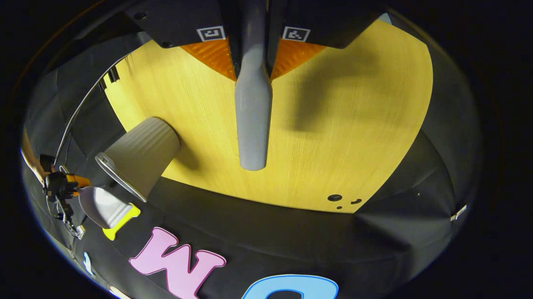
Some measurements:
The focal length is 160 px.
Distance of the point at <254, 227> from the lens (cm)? 50.5 centimetres
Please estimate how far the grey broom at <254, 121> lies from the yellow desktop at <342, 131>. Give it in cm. 24.3 centimetres
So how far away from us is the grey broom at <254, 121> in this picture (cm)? 13.1 centimetres
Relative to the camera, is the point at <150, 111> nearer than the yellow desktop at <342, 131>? no
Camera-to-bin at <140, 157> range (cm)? 29.6 centimetres
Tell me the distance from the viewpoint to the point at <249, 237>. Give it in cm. 46.0 centimetres
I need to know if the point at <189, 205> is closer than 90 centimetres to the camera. yes
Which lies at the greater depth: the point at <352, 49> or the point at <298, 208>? the point at <298, 208>
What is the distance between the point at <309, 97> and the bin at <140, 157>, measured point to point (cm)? 42.4 centimetres
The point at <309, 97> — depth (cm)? 26.5 centimetres
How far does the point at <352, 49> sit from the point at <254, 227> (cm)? 64.2 centimetres
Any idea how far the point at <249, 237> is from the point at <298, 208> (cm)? 24.1 centimetres
